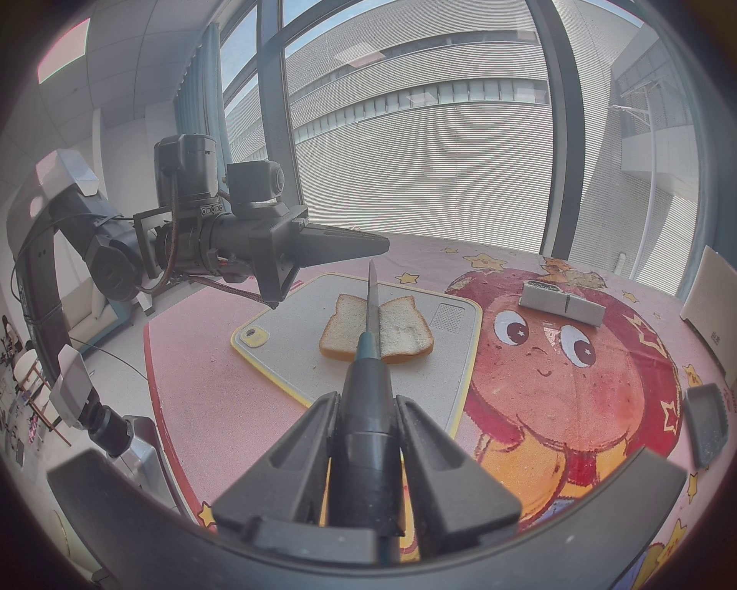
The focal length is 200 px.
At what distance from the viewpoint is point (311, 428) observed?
2.46 inches

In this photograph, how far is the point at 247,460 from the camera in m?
0.10

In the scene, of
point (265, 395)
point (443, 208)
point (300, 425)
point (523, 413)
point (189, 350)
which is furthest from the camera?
point (443, 208)

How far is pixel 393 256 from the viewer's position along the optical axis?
393 mm

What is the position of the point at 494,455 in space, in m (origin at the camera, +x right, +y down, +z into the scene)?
(0.082, 0.104, 0.094)

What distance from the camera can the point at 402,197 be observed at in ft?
2.83

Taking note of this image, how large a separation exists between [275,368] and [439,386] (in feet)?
0.48

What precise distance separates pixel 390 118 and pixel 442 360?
97.9cm

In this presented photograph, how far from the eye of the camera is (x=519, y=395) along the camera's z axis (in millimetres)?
126

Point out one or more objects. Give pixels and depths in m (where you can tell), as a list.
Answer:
- knife (372, 303)
- bread slice (403, 332): 0.183 m
- cutting board (453, 369): 0.155 m

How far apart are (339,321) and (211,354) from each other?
16.3 cm

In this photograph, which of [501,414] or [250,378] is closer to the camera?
[501,414]

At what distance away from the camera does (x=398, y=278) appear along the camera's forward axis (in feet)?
1.02

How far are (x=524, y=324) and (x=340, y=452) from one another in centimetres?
23.4

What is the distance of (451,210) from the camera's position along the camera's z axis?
0.77 meters

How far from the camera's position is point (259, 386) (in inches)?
6.28

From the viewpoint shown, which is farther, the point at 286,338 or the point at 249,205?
the point at 286,338

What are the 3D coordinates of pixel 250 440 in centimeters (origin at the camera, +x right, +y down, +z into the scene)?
(-8.8, 10.9, 11.6)
